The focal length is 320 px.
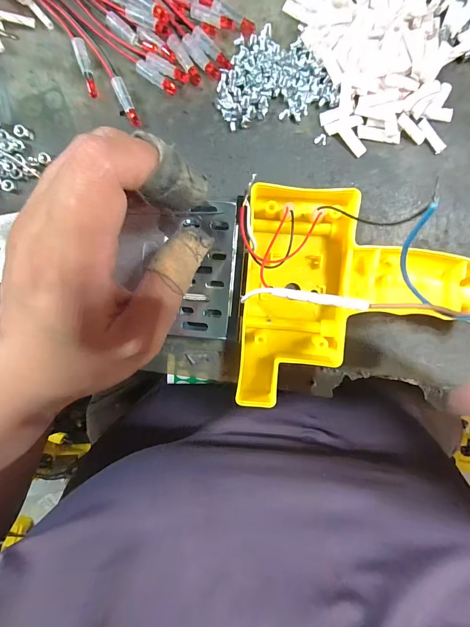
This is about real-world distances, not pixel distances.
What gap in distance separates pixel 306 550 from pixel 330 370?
0.102 metres

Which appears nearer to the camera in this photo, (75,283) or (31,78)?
(75,283)

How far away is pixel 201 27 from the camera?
0.596 ft

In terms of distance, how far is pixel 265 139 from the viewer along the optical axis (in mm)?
194

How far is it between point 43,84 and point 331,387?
0.838ft

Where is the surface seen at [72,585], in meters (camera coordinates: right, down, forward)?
(-0.065, 0.109, 0.129)

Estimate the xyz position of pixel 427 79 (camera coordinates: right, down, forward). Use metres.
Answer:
(0.113, -0.138, 0.188)

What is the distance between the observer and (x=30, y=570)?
0.459ft

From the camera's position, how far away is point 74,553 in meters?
0.138

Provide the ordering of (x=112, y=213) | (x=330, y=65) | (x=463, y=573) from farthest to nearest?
(x=330, y=65), (x=463, y=573), (x=112, y=213)

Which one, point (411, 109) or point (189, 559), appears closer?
point (189, 559)

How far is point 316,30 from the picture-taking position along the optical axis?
183 millimetres

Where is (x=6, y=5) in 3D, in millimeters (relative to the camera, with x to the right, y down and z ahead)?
(-132, -177, 184)

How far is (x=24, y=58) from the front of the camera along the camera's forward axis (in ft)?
0.613

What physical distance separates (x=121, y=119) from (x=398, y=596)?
0.876ft

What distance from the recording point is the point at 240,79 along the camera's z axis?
0.187 meters

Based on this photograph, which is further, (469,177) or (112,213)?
(469,177)

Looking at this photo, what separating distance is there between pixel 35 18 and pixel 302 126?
165mm

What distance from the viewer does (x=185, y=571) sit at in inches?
5.08

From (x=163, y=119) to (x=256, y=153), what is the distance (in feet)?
0.196

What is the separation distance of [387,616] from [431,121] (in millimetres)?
246

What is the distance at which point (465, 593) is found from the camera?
4.90 inches

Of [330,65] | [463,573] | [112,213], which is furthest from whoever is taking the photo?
[330,65]
